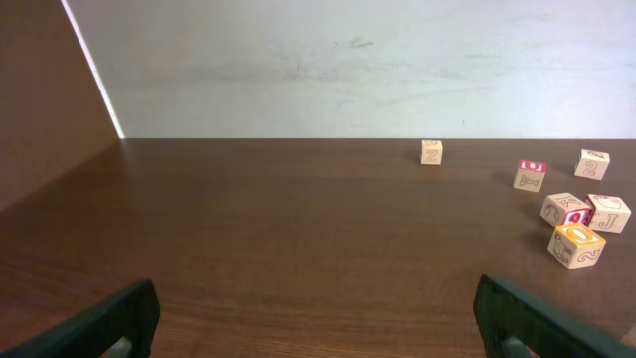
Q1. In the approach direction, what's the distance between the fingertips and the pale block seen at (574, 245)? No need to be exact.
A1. 0.17 m more.

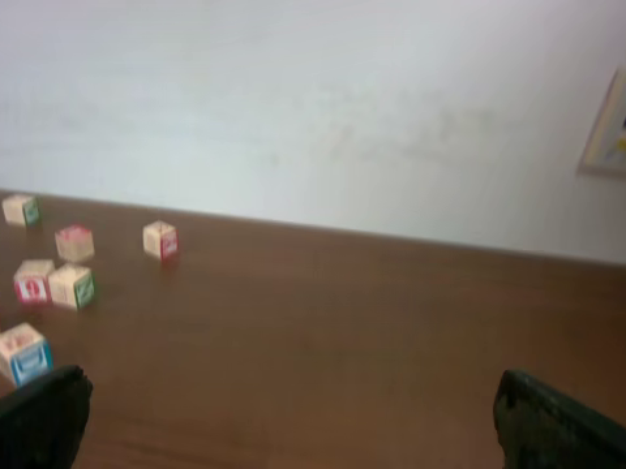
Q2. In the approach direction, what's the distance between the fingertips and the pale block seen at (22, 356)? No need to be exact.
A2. 0.19 m more.

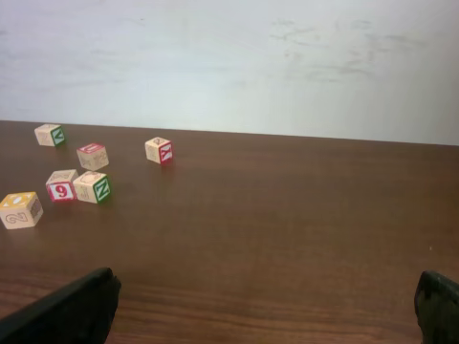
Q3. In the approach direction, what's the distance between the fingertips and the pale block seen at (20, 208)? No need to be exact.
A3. 0.23 m more.

